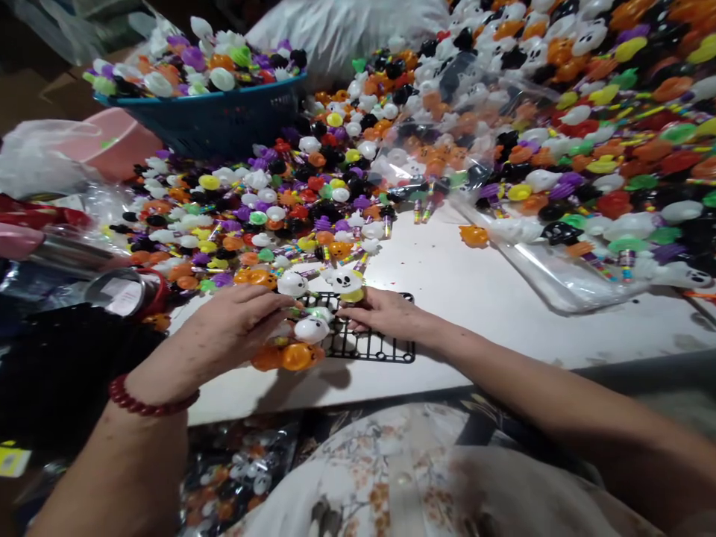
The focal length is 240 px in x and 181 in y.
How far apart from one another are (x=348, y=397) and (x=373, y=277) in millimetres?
227

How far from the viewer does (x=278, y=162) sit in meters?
0.402

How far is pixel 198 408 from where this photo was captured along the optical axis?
1.123 feet

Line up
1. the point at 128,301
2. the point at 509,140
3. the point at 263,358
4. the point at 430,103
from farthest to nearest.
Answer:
the point at 430,103 → the point at 128,301 → the point at 509,140 → the point at 263,358

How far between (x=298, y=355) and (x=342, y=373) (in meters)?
0.132

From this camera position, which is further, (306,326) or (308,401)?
(308,401)

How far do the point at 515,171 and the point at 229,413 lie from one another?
0.649 m

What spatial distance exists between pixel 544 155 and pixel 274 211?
45.1cm

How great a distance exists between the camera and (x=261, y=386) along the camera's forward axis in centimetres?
34.4

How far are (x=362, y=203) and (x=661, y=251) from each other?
0.424m

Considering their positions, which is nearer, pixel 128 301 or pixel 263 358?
pixel 263 358

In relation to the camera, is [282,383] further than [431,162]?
No

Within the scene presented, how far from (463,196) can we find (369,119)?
32.1 cm

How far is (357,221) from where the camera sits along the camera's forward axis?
1.386 ft

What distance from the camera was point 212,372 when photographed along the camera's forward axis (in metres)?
0.185

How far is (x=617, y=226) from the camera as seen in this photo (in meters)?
0.305

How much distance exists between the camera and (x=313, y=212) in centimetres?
43.6

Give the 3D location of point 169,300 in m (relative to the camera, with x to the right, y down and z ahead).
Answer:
(-0.352, 0.080, 0.441)

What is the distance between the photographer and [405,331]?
0.868 ft

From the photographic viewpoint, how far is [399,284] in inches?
15.01

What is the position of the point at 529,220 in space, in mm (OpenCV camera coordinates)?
(278, -104, 384)

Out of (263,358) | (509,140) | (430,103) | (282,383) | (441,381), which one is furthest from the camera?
(430,103)

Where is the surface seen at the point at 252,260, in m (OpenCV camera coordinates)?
(-0.183, -0.020, 0.411)
